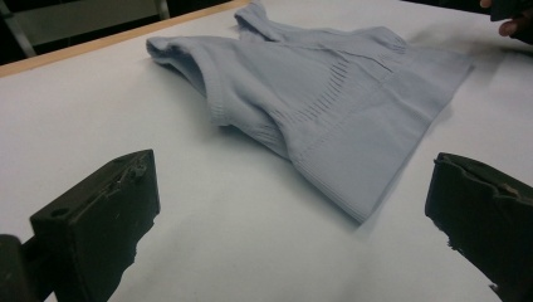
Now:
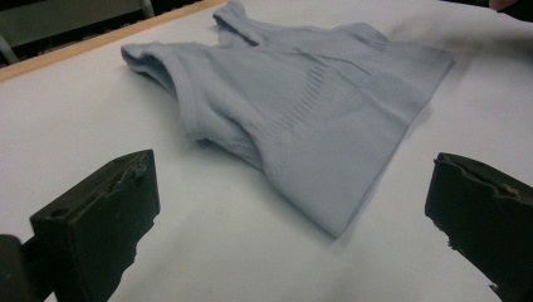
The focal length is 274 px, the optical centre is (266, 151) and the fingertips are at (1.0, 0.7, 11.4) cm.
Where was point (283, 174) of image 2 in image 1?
[308, 159]
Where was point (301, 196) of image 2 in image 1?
[325, 182]
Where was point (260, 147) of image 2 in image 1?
[286, 134]
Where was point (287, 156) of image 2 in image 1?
[312, 143]
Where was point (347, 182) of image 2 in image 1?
[371, 171]
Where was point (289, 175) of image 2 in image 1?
[314, 162]
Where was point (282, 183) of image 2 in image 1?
[307, 168]
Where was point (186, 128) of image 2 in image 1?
[212, 114]
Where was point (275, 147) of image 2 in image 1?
[301, 134]
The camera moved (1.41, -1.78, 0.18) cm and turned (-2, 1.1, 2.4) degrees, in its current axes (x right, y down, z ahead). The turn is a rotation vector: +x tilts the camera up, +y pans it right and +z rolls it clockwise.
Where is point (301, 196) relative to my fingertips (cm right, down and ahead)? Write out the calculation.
Same point in image 1: (325, 182)
Lens distortion: small
Corrected for the turn = (325, 182) rotated by (2, -1.1, -2.4) degrees = (320, 170)
Shift in y = 170 - 196 = -26 px
Pixels from centre = 170 - 151 = 19 px
Depth = (focal length * move down - pixels from centre * move ahead) / shift = (274 * (-1.78) - 19 * 0.18) / (-26) = (-487.72 - 3.42) / (-26) = -491.14 / (-26) = 18.9 cm
Right of the camera = (x - centre x) * depth / focal length = (301 - 266) * 18.9 / 274 = 2.4 cm
Down from the camera = (y - centre y) * depth / focal length = (196 - 151) * 18.9 / 274 = 3.1 cm
From the fingertips = (right, down, depth) - fingertips = (2.4, 3.1, 18.9) - (1.0, 0.7, 11.4) = (1.4, 2.4, 7.5) cm
Is that point where the fingertips would close? no
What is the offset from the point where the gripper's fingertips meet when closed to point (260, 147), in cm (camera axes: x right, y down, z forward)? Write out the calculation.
Same point in image 1: (286, 134)
Lens distortion: small
Corrected for the turn = (286, 134) rotated by (2, -1.1, -2.4) degrees = (280, 124)
Shift in y = 124 - 147 = -23 px
Pixels from centre = 124 - 151 = -27 px
Depth = (focal length * move down - pixels from centre * move ahead) / shift = (274 * (-1.78) - (-27) * 0.18) / (-23) = (-487.72 - (-4.86)) / (-23) = -482.86 / (-23) = 21.0 cm
Right of the camera = (x - centre x) * depth / focal length = (260 - 266) * 21.0 / 274 = -0.5 cm
Down from the camera = (y - centre y) * depth / focal length = (147 - 151) * 21.0 / 274 = -0.3 cm
From the fingertips = (right, down, depth) - fingertips = (-0.5, -0.3, 21.0) - (1.0, 0.7, 11.4) = (-1.5, -1.0, 9.6) cm
Is that point where the fingertips would close? no
